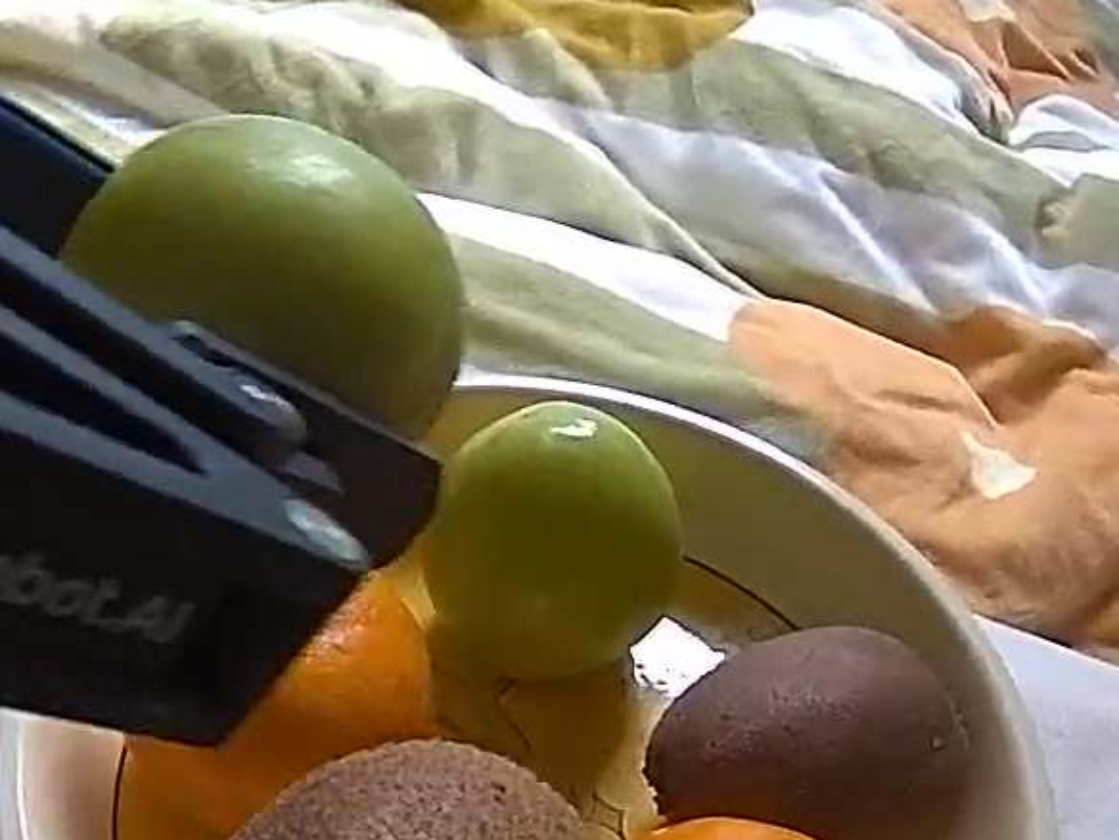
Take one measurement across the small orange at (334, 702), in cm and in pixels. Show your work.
Real span ≈ 5.5 cm
Edge pixels: (178, 811), (426, 639)
Span in pixels = sqrt((426 - 178)^2 + (811 - 639)^2) = 302 px
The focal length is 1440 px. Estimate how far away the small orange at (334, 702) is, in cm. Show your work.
Distance from the camera = focal length * real span / span in pixels = 1440 * 5.5 / 302 = 26.2 cm
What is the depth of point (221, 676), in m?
0.100
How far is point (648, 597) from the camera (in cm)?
28.5
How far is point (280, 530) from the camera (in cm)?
9.6
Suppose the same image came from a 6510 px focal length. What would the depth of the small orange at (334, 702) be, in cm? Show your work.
Distance from the camera = focal length * real span / span in pixels = 6510 * 5.5 / 302 = 118.6 cm
